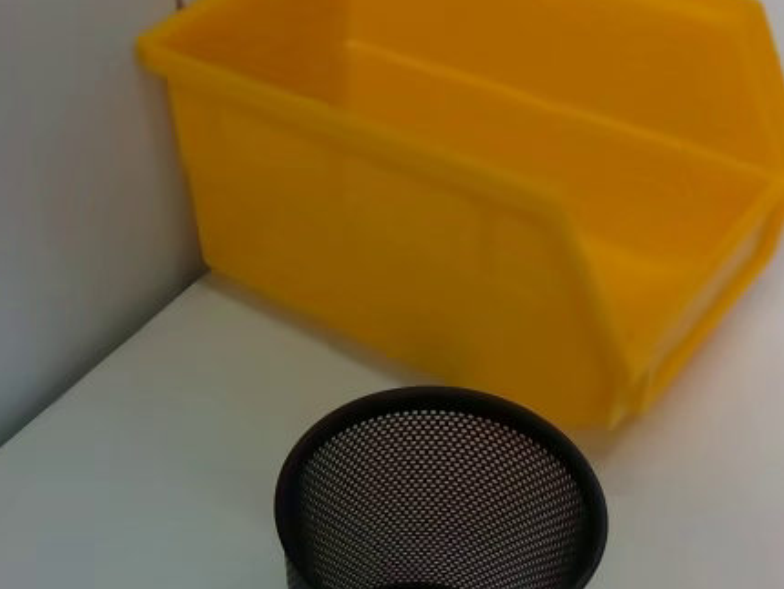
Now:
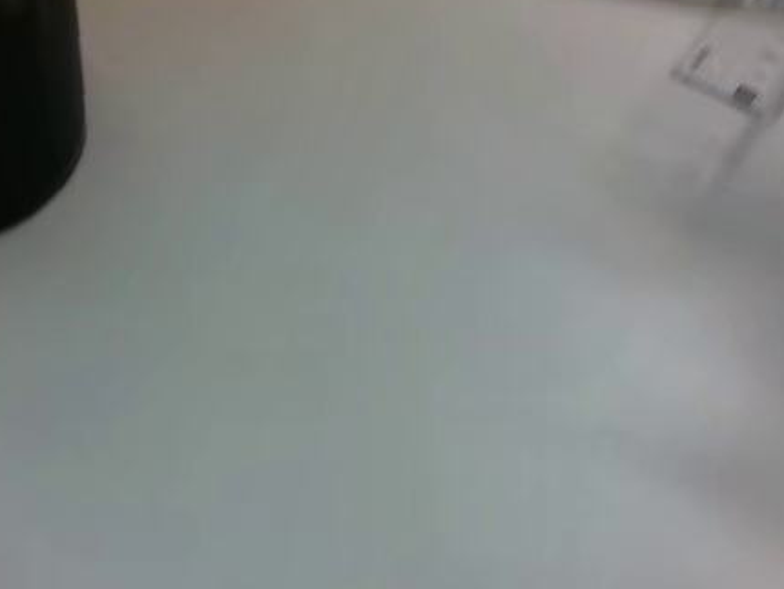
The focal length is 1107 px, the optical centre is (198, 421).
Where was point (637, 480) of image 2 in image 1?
out of view
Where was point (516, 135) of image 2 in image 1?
out of view
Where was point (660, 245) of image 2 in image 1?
out of view
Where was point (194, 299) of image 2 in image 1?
out of view
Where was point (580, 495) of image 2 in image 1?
out of view
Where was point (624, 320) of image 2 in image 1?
out of view
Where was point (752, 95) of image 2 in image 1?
out of view
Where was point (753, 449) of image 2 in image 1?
out of view
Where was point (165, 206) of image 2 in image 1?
out of view
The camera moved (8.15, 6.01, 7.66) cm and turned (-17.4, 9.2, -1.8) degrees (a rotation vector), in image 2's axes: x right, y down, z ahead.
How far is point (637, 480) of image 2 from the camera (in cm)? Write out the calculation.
Match in image 1: out of view, so can't triangulate
Estimated depth ≈ 26.4 cm
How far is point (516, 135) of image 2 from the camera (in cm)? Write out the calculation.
Match in image 1: out of view, so can't triangulate
Estimated depth ≈ 31.4 cm
